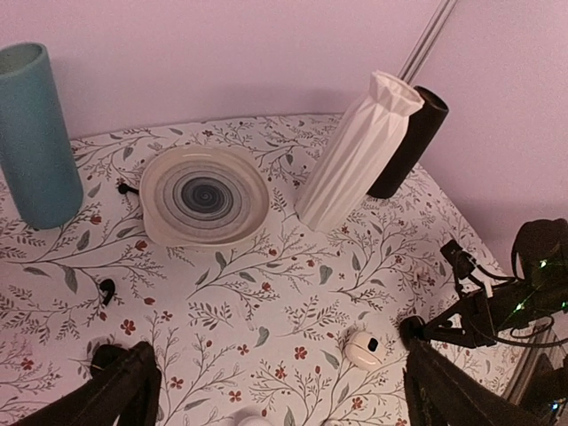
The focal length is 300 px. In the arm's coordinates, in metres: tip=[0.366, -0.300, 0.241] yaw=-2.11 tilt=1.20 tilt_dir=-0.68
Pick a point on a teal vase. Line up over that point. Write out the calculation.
Teal vase: at (36, 154)
Where the gripper would land: (206, 404)
Gap right in the picture ≈ -0.221 m
Gap up in the picture ≈ 0.170 m
Picture right, in the arm's axes = (cos(yaw), sin(yaw)) = (cos(-2.11), sin(-2.11)) = (-0.513, -0.858)
Picture up, in the arm's axes = (-sin(yaw), cos(yaw)) = (0.858, -0.513)
Move = gap right × picture right + gap up × picture up = -0.221 × (-0.513, -0.858) + 0.170 × (0.858, -0.513) = (0.259, 0.102) m
Goal = tip + move = (0.366, -0.300) + (0.259, 0.102) = (0.625, -0.198) m
Length of the move = √(0.259² + 0.102²) = 0.278 m
Lined up before moving (within 0.02 m)? 0.278 ≥ 0.02, so no
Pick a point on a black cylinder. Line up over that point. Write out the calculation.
Black cylinder: at (427, 120)
Where the gripper would land: (206, 404)
Gap right in the picture ≈ 0.258 m
Gap up in the picture ≈ 0.366 m
Picture right, in the arm's axes = (cos(yaw), sin(yaw)) = (cos(-2.11), sin(-2.11)) = (-0.513, -0.858)
Picture up, in the arm's axes = (-sin(yaw), cos(yaw)) = (0.858, -0.513)
Move = gap right × picture right + gap up × picture up = 0.258 × (-0.513, -0.858) + 0.366 × (0.858, -0.513) = (0.182, -0.409) m
Goal = tip + move = (0.366, -0.300) + (0.182, -0.409) = (0.548, -0.709) m
Length of the move = √(0.182² + (-0.409)²) = 0.448 m
Lined up before moving (within 0.02 m)? 0.448 ≥ 0.02, so no
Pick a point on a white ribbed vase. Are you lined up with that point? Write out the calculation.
White ribbed vase: at (369, 133)
Where the gripper would land: (206, 404)
Gap right in the picture ≈ 0.120 m
Gap up in the picture ≈ 0.255 m
Picture right, in the arm's axes = (cos(yaw), sin(yaw)) = (cos(-2.11), sin(-2.11)) = (-0.513, -0.858)
Picture up, in the arm's axes = (-sin(yaw), cos(yaw)) = (0.858, -0.513)
Move = gap right × picture right + gap up × picture up = 0.120 × (-0.513, -0.858) + 0.255 × (0.858, -0.513) = (0.157, -0.234) m
Goal = tip + move = (0.366, -0.300) + (0.157, -0.234) = (0.523, -0.534) m
Length of the move = √(0.157² + (-0.234)²) = 0.282 m
Lined up (within 0.02 m)? 0.282 ≥ 0.02, so no
